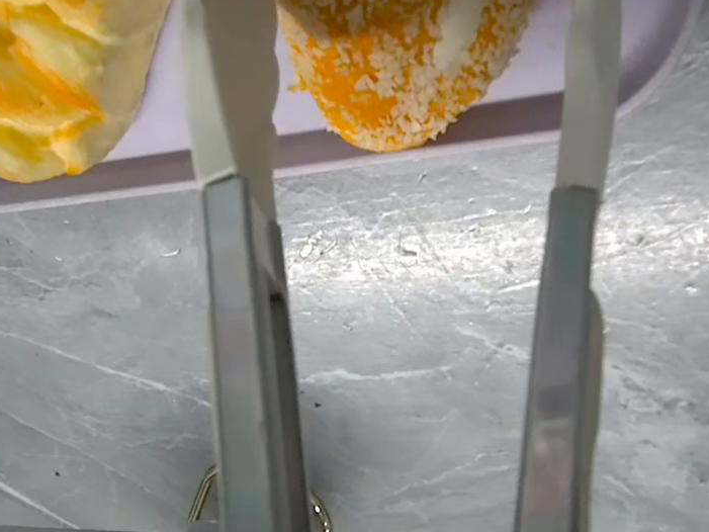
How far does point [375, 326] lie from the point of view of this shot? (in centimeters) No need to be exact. roughly 23 cm
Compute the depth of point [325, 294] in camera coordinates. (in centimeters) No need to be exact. roughly 23 cm
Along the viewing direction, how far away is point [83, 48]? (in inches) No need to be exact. roughly 7 in
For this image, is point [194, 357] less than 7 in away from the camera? nope
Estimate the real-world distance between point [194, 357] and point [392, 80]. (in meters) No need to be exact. roughly 0.16 m
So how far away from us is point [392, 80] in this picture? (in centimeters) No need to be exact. roughly 14 cm
